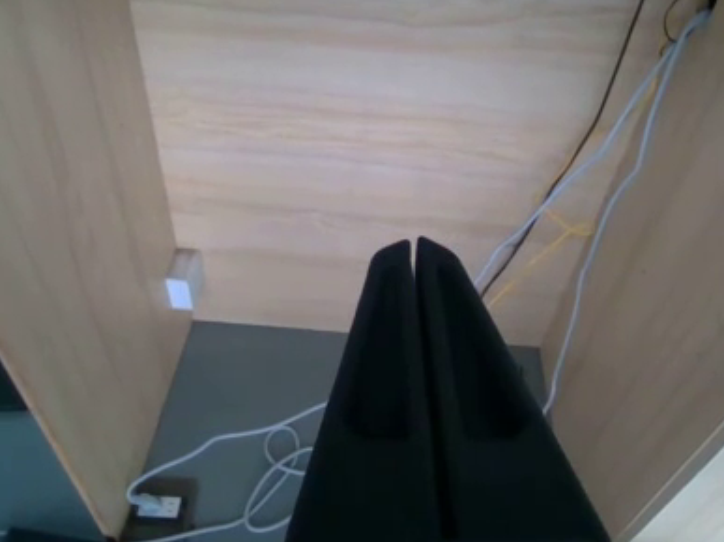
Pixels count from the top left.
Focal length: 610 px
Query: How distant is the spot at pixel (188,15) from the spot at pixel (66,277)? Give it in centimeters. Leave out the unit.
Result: 38.6
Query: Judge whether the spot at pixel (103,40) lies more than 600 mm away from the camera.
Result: yep
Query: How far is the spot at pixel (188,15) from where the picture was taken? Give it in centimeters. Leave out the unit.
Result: 86.0
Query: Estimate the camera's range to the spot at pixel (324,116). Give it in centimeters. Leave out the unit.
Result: 95.2
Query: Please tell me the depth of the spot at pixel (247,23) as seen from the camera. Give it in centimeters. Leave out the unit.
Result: 86.2
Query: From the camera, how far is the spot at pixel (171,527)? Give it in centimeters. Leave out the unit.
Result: 102.1
